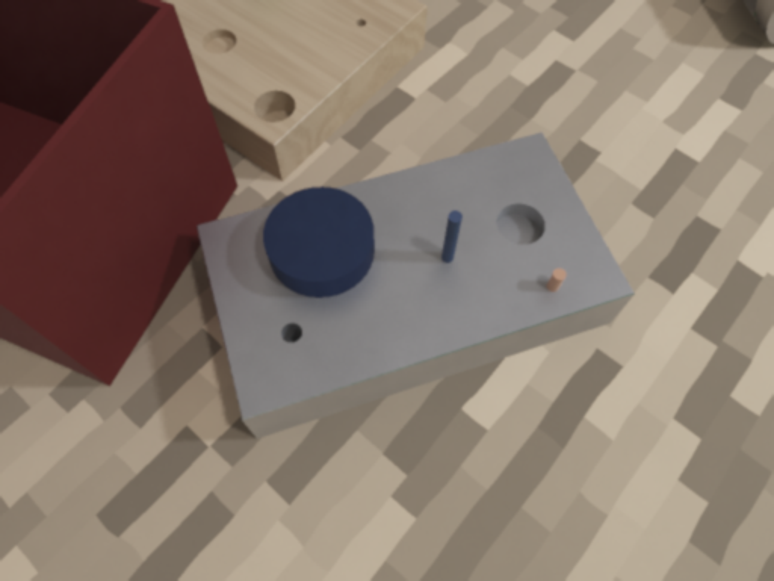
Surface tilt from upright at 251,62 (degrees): 90
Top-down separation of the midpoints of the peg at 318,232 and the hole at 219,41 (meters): 0.14
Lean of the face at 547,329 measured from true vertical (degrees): 1
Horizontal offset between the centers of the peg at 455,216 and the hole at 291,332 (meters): 0.07
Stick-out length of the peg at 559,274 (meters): 0.01
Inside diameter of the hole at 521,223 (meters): 0.02
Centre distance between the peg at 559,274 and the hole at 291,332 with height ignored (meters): 0.11
